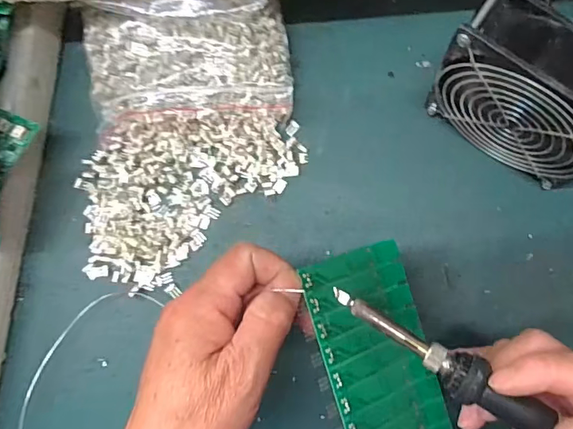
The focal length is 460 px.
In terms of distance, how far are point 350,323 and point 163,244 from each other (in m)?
0.167

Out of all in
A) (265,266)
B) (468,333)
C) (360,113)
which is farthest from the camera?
(360,113)

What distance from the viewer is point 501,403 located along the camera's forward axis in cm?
19.3

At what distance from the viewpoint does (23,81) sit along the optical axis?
1.191 feet

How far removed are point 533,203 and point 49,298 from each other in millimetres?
364

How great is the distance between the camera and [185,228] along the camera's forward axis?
0.358m

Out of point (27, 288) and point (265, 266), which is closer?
point (265, 266)

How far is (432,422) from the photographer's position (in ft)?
0.845

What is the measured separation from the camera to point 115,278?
0.361m

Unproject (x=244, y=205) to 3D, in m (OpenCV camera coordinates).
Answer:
(-0.029, -0.007, 0.358)

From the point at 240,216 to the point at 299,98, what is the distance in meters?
0.103

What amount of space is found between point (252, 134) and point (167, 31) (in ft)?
0.298

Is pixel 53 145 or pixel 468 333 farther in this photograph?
pixel 53 145

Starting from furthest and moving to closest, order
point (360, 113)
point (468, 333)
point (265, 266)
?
point (360, 113) > point (468, 333) > point (265, 266)

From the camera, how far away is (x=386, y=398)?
0.250 m

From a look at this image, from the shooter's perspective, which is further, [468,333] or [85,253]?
[85,253]

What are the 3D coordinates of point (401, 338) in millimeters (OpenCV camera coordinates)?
(56, 60, 216)

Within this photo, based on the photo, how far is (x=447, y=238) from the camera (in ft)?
1.097

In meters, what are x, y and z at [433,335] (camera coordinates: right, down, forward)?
(0.109, 0.089, 0.325)

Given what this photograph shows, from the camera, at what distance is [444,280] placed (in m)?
0.331

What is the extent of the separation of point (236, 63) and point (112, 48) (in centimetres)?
8.9

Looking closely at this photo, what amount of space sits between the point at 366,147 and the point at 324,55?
0.082 meters

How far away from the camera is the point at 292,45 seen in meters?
0.366
